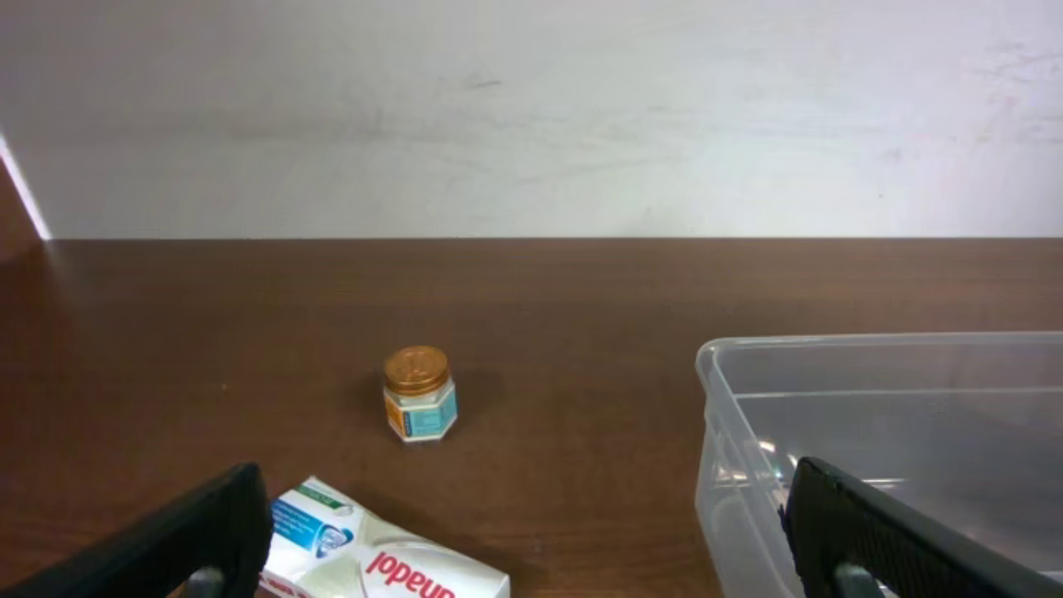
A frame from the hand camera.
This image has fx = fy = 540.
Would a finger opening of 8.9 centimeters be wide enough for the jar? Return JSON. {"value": true}
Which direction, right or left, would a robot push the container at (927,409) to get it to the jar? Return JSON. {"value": "left"}
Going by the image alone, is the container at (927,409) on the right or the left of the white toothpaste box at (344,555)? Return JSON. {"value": "right"}
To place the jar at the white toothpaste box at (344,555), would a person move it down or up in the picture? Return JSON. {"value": "down"}
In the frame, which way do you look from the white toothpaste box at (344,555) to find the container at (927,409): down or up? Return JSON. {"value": "up"}
